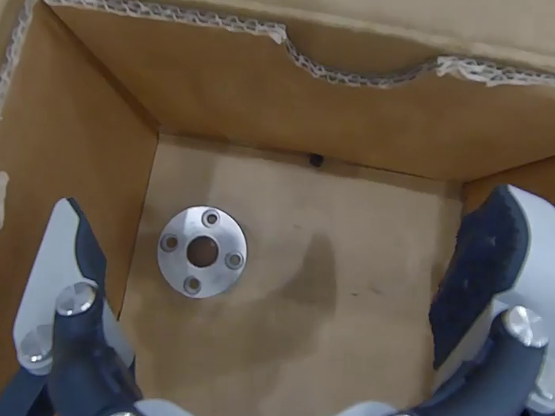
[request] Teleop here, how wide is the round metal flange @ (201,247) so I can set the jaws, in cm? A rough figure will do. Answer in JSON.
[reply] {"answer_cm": 6}
